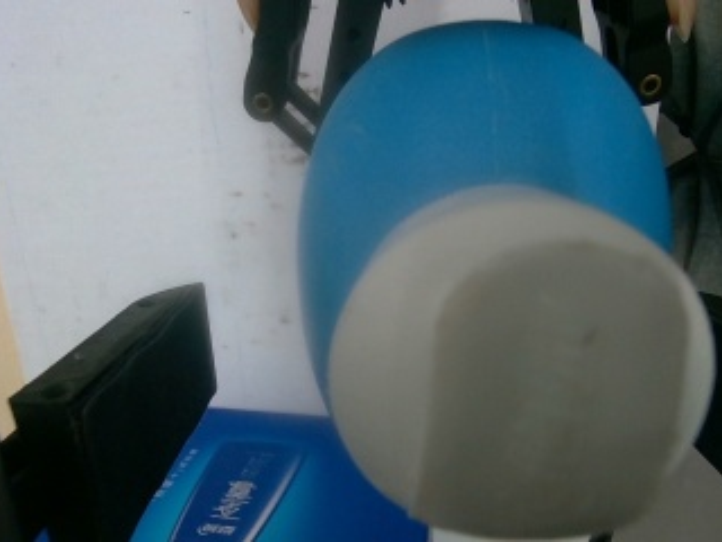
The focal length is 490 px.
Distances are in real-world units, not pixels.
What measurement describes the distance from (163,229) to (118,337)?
13.00 inches

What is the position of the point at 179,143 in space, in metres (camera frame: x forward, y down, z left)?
(0.363, -0.093, 0.132)

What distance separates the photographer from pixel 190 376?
0.294 ft

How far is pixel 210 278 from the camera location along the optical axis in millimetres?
390

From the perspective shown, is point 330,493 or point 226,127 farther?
point 226,127

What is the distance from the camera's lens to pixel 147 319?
8.3 centimetres

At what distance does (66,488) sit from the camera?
6.4cm

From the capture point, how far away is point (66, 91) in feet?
1.199

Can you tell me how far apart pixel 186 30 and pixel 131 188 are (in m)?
0.122

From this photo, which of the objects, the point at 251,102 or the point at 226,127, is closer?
the point at 251,102

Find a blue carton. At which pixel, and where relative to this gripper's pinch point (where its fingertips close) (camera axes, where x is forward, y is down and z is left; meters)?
(231,500), offset (0.205, 0.140, 0.098)

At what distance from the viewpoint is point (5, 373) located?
467 mm

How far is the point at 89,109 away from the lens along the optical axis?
0.366m

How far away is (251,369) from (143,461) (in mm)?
341

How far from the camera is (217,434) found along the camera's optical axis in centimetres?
38.6

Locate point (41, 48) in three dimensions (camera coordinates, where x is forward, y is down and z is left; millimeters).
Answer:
(359, -160, 229)

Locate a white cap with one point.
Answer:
[522,364]

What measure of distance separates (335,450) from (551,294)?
1.099 feet

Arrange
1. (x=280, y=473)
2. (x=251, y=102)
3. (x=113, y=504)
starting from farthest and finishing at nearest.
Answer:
(x=280, y=473) → (x=251, y=102) → (x=113, y=504)
